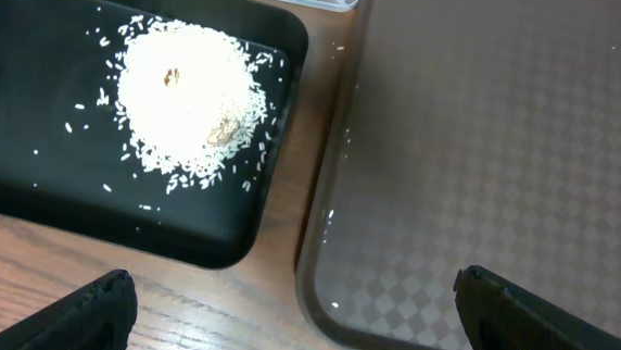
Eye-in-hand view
Q: Along the approach axis only, how far from the fingertips to the black tray at <9, 108>?
A: About 0.179 meters.
Q: If the gripper were to line up with the black tray at <9, 108>, would it shift left or right?
A: Left.
